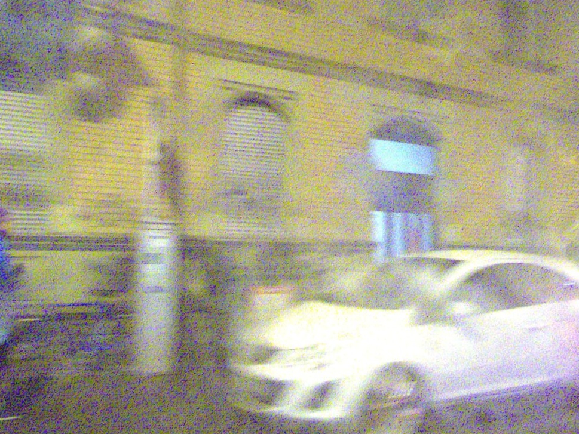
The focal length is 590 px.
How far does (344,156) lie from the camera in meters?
9.17

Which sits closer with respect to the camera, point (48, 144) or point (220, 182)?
point (48, 144)

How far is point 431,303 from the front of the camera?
185 inches

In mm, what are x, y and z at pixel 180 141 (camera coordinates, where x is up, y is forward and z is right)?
(941, 7815, -1426)

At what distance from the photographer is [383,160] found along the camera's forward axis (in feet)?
37.9

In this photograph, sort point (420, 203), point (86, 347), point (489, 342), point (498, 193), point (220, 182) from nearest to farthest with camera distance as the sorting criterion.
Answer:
point (489, 342)
point (86, 347)
point (220, 182)
point (420, 203)
point (498, 193)

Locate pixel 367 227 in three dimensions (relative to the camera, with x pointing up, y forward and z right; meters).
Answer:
(-0.17, 9.34, 1.24)

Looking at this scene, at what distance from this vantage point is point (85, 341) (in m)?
6.78

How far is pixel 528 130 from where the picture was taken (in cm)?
1141

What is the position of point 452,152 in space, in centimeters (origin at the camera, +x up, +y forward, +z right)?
(108, 1033, 287)

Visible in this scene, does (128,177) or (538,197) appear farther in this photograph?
(538,197)

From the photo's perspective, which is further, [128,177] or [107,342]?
[128,177]

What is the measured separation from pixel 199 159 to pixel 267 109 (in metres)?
1.44

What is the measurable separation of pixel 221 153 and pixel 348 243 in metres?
2.34

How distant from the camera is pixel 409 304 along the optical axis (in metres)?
4.63

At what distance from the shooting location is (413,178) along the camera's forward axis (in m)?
10.1

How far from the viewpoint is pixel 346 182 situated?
9.19 meters

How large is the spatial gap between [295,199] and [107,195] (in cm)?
273

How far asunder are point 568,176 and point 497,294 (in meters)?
7.96

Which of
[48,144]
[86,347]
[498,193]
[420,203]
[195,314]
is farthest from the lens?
[498,193]

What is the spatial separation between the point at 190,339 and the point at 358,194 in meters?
3.41

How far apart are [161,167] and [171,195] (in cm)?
36

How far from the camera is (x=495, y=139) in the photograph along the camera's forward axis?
10.9m
